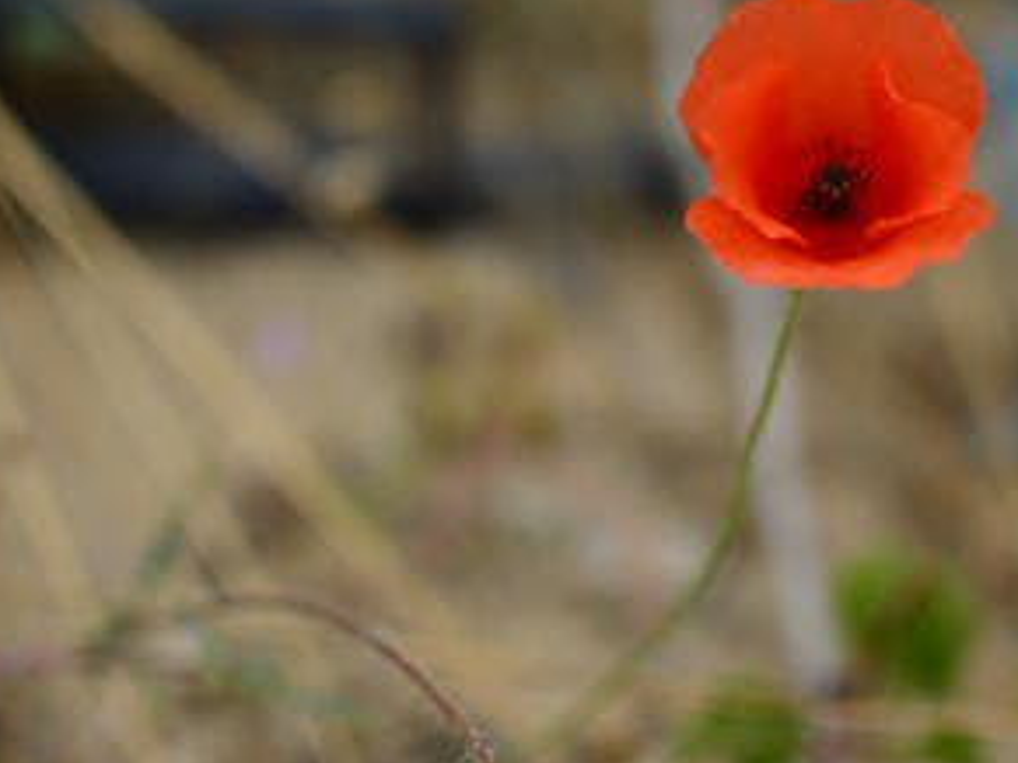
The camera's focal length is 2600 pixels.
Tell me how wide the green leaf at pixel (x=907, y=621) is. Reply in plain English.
Around 2.5 centimetres, I'd say.
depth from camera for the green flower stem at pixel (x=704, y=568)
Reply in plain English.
Roughly 43.6 centimetres from the viewpoint.
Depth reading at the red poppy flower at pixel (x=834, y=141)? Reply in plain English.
About 44.7 centimetres from the camera.
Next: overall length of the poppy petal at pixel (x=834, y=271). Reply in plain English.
I'd put the poppy petal at pixel (x=834, y=271) at 4.6 centimetres.
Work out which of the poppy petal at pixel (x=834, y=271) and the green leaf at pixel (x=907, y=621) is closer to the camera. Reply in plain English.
the poppy petal
